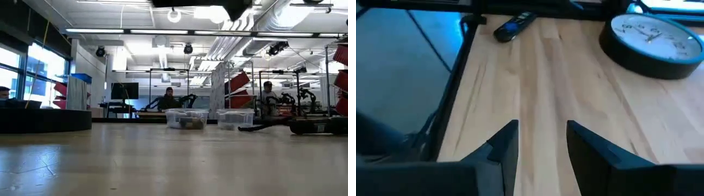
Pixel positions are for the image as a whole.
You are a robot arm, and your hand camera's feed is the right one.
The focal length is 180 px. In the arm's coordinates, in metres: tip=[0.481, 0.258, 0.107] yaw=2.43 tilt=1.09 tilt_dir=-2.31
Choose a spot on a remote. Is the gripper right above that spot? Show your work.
Remote: at (514, 26)
Going straight down, the gripper lands at: (533, 184)
Error right in the picture ~ -0.037 m
Error up in the picture ~ 0.299 m
Picture right, in the arm's axes = (cos(yaw), sin(yaw)) = (cos(2.43), sin(2.43)) = (-0.757, 0.653)
Picture up, in the arm's axes = (-sin(yaw), cos(yaw)) = (-0.653, -0.757)
Move = error right * picture right + error up * picture up = -0.037 * (-0.757, 0.653) + 0.299 * (-0.653, -0.757) = (-0.167, -0.251) m
New position = tip + move = (0.481, 0.258) + (-0.167, -0.251) = (0.314, 0.007) m
Distance to move = sqrt((-0.167)**2 + (-0.251)**2) = 0.301 m
Lined up (within 0.02 m)? 0.301 >= 0.02, so no
